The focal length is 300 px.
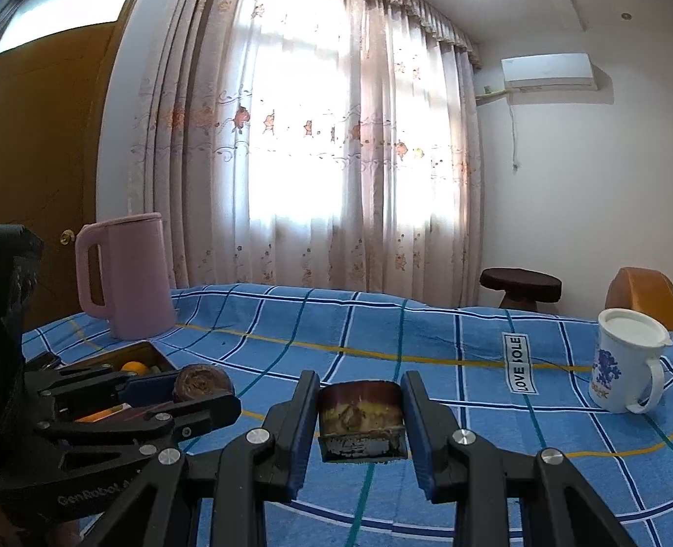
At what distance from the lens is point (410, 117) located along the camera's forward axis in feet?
5.560

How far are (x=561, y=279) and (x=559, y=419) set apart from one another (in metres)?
2.241

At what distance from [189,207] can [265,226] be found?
0.344m

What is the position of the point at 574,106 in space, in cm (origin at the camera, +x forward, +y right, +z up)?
(152.9, 181.8, 139.7)

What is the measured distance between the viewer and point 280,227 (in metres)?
1.340

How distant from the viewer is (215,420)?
0.132m

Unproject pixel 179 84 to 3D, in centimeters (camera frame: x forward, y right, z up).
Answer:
(89.3, -62.8, 75.7)

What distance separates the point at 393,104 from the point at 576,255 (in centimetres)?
171.7

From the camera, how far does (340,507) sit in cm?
15.8

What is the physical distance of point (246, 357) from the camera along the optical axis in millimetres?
389

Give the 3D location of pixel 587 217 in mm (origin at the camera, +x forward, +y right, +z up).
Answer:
(1652, 1864, 477)

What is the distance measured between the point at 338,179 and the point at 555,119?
189.8 cm

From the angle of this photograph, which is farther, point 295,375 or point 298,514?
point 295,375

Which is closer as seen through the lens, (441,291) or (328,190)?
(328,190)

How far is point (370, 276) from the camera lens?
1.605 metres

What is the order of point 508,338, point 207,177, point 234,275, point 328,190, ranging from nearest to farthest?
point 508,338, point 207,177, point 234,275, point 328,190

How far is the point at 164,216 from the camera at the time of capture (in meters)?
0.950

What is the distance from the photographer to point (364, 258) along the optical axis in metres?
1.532

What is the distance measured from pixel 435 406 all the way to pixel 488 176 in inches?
104.75

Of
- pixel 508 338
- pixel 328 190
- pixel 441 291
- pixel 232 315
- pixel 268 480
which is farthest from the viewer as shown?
pixel 441 291

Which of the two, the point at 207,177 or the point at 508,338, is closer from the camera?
the point at 508,338

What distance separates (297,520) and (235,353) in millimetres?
284

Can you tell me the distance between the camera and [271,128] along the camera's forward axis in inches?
46.65
